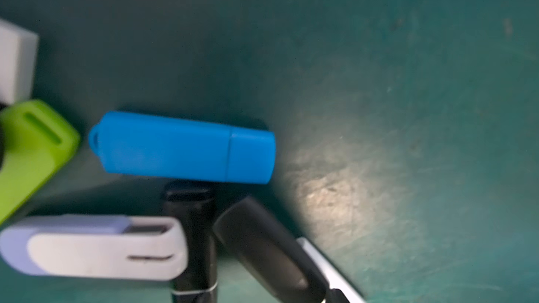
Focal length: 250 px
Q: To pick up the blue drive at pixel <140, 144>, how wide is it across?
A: about 17 millimeters
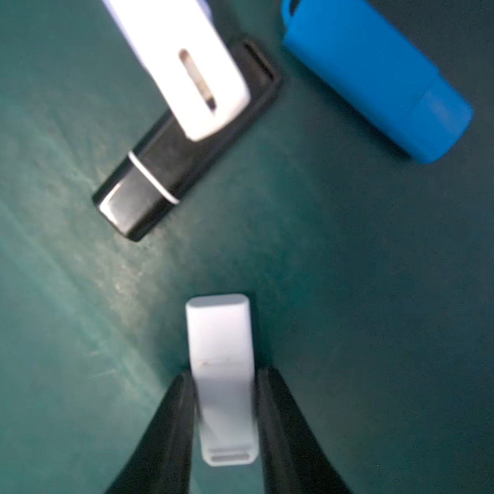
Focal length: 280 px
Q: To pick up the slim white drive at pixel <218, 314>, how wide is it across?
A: about 18 millimeters
